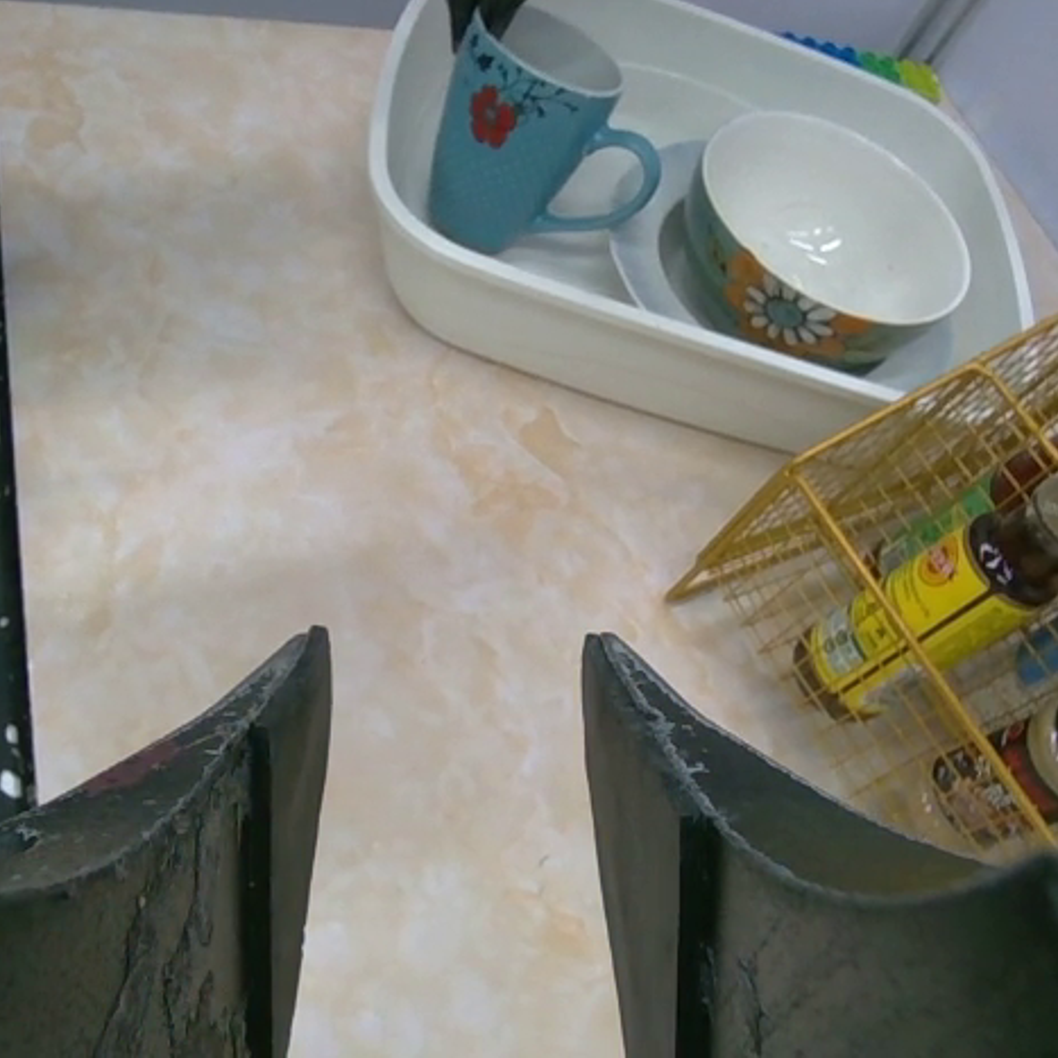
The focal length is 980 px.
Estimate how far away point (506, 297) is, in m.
0.44
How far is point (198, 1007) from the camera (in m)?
0.07
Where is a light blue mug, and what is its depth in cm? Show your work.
Pixel: (533, 82)
Edge pixels: (509, 31), (553, 230)
Size in the image = sqrt((553 - 509)^2 + (230 - 31)^2) = 204 px
Physical size ≈ 9.9 cm
Depth = focal length * physical size / size in the image = 980 * 9.9 / 204 = 47.6 cm
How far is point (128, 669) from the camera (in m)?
0.38
